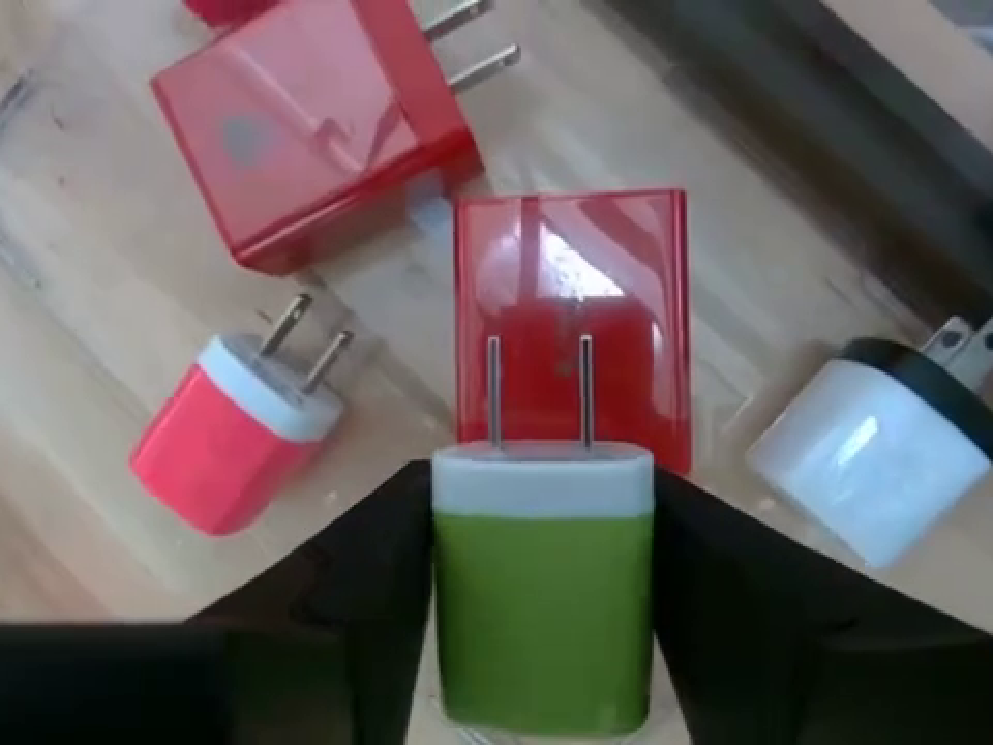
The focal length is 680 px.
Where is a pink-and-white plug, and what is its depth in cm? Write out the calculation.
Pixel: (245, 423)
Edge pixels: (193, 365), (309, 459)
Span in pixels = sqrt((309 - 193)^2 + (459 - 365)^2) = 149 px
True span: about 3.0 cm
Depth = focal length * true span / span in pixels = 680 * 3.0 / 149 = 13.7 cm
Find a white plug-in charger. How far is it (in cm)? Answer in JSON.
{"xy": [888, 437], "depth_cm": 11.2}
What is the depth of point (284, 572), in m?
0.07
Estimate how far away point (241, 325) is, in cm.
16.6
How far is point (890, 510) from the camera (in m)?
0.11
